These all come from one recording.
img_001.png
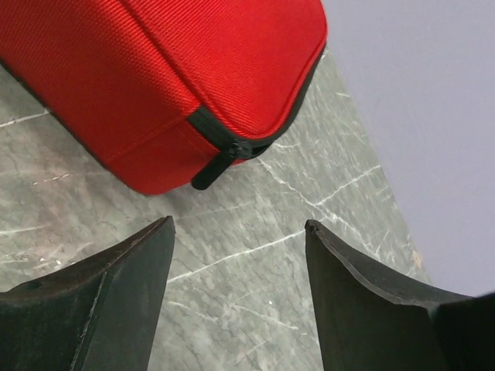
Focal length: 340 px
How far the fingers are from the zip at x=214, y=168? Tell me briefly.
approx 4.0 cm
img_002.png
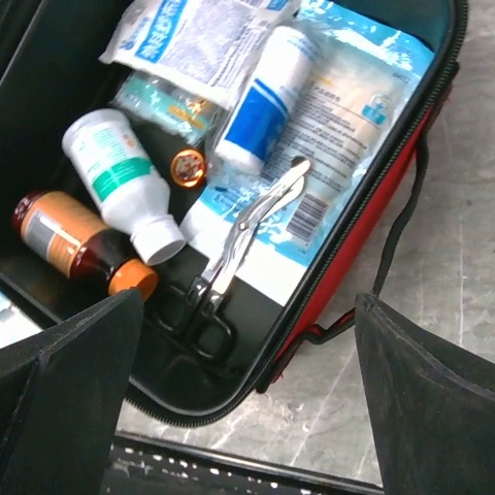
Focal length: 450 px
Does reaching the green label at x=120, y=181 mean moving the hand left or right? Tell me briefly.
Hmm, left.
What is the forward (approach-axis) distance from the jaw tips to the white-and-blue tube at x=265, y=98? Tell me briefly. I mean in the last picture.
Something like 14.2 cm.
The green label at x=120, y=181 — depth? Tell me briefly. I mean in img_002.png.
27.0 cm.
